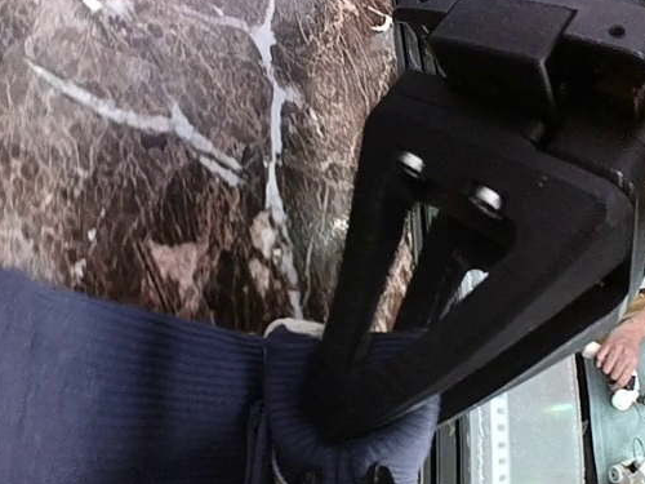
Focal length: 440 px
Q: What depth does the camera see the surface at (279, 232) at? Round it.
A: Approximately 14 cm
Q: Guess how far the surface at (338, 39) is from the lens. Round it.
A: Approximately 22 cm
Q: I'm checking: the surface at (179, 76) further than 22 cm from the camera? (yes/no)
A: No
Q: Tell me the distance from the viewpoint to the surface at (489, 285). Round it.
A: Approximately 8 cm
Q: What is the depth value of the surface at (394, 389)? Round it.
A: Approximately 9 cm
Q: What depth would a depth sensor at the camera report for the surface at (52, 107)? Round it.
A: Approximately 9 cm
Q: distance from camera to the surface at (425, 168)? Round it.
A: Approximately 9 cm
